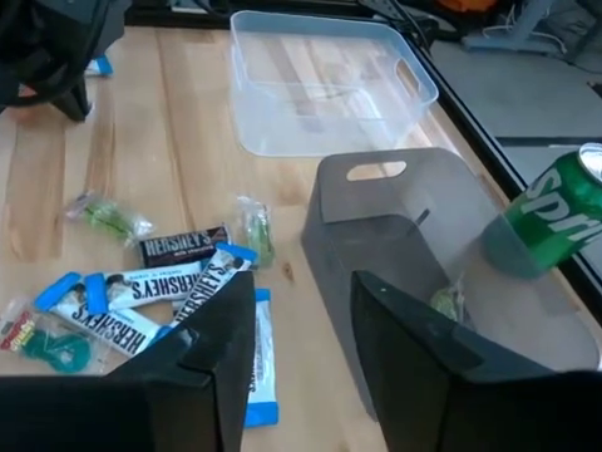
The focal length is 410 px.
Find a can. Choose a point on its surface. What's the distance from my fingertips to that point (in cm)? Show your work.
Where the fingertips would meet: at (312, 292), depth ~ 10.9 cm
Can: at (581, 199), depth ~ 30.1 cm
Forward = object depth - fingertip depth = 30.1 - 10.9 = 19.2 cm
Right of the fingertips ~ 21.9 cm
Down from the fingertips ~ -3.6 cm
Distance = sqrt(forward**2 + right**2 + down**2) = sqrt(19.2**2 + 21.9**2 + (-3.6)**2) = 29.3 cm
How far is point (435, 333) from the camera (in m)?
0.072
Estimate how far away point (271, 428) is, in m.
0.265
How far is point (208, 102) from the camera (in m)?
0.446
